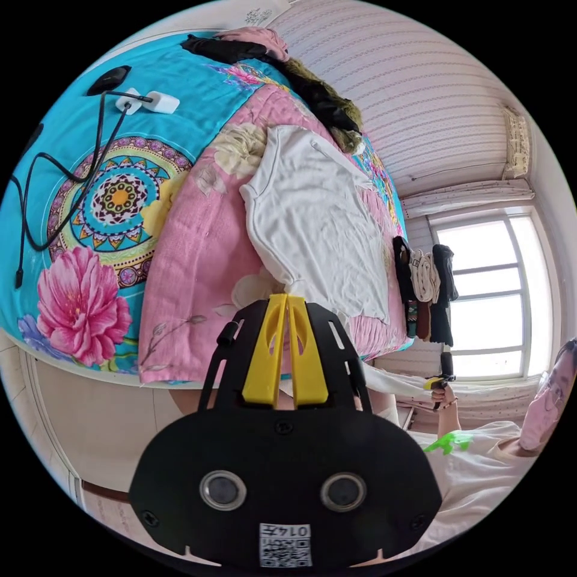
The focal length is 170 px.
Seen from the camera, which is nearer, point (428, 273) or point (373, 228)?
point (373, 228)

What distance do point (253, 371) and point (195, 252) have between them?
146 mm

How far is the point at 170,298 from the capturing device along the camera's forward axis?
0.143 meters

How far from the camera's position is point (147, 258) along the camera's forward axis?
13.1cm

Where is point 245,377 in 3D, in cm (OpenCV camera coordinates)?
(-1.9, 3.6, 6.6)

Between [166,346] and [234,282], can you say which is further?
[234,282]

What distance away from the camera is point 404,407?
1432 mm

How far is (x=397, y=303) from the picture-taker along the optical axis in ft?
2.740

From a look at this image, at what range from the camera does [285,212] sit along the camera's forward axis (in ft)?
0.835

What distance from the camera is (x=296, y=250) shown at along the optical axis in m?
0.266

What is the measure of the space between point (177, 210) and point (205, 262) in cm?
6.7

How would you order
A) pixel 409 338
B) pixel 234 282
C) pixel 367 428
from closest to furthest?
pixel 367 428 < pixel 234 282 < pixel 409 338

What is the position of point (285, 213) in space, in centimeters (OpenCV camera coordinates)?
(-0.6, -13.0, 25.5)

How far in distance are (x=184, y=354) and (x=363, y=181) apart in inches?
33.89

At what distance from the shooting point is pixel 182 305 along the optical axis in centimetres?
15.3

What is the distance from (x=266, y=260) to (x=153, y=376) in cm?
19.4

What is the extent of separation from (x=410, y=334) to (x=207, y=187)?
1.340m

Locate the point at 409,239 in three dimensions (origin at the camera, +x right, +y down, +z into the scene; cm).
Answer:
(170.7, -78.6, 199.2)

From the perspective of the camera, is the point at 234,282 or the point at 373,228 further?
the point at 373,228

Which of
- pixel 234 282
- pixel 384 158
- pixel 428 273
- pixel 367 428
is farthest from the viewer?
pixel 384 158

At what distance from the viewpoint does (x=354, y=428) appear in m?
0.044

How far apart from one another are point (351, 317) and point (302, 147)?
456 millimetres

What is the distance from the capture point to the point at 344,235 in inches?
15.72
